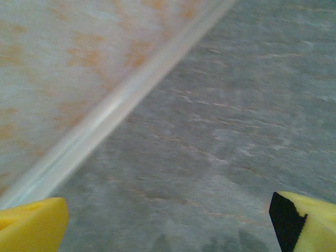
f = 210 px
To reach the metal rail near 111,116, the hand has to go left.
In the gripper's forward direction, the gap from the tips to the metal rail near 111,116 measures 16.2 centimeters.
